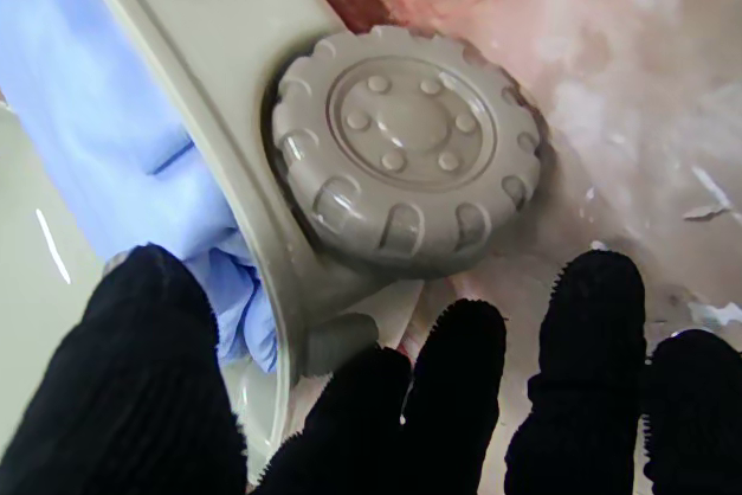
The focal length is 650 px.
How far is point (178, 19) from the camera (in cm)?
13.5
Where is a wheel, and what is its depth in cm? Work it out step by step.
Position in the image: (406, 148)
Opposite edges: (312, 54), (491, 238)
Apparent span = sqrt((491 - 312)^2 + (238 - 54)^2) = 257 px
Physical span ≈ 5.1 cm
Distance = focal length * physical span / apparent span = 650 * 5.1 / 257 = 12.9 cm
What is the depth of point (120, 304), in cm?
8.0
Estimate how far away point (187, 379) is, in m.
0.072
